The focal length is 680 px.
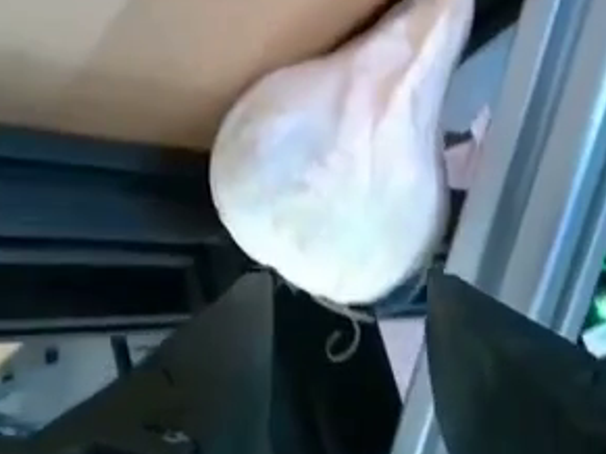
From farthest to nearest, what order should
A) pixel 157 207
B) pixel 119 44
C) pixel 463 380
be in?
pixel 157 207, pixel 119 44, pixel 463 380

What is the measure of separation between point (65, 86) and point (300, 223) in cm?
5.2

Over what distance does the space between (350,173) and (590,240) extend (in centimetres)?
4.3

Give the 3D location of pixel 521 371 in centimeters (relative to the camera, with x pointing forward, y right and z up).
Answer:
(7.4, 2.3, -1.5)

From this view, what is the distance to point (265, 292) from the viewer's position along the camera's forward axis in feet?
0.32

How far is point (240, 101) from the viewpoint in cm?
13.9

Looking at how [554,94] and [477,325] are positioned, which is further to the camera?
[554,94]

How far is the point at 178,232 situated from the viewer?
0.492 ft

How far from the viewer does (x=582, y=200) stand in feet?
0.38

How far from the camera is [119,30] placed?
11.3 cm

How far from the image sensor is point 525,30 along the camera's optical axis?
12.0cm

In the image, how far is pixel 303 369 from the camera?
0.472 ft

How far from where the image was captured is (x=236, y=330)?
0.279 ft

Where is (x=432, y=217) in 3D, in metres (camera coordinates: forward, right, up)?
(0.131, 0.024, 0.002)

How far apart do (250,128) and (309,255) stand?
2.8 centimetres

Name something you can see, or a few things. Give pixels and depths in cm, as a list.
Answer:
- garlic bulb (336, 175): 13.0 cm

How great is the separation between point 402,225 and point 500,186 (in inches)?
0.77

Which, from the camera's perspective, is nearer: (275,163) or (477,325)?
(477,325)
